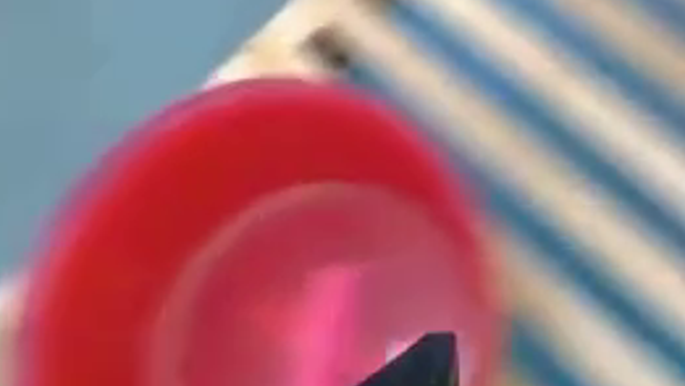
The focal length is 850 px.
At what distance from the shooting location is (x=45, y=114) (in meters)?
1.81

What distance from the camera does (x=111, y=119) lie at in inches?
68.89

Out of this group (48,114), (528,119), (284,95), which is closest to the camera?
(284,95)

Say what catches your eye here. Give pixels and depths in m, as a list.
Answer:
- red-pink bowl (237,298): 0.257 m

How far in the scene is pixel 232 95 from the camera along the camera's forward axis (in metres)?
0.24

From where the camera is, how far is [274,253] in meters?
0.26

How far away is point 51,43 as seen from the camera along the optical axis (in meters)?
1.87

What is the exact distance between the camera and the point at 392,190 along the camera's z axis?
9.50 inches

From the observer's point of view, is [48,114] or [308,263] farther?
[48,114]

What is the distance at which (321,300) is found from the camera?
253mm

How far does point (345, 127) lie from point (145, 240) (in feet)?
0.21

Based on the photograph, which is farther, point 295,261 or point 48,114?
point 48,114

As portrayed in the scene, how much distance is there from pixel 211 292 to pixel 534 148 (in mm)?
106

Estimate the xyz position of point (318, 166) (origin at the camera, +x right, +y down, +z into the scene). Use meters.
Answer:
(-0.006, -0.007, 0.249)

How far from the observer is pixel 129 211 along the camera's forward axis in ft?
0.80

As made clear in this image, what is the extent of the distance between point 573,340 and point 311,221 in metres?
0.08

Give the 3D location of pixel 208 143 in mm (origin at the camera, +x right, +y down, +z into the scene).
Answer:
(-35, -13, 244)

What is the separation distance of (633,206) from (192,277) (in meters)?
0.13
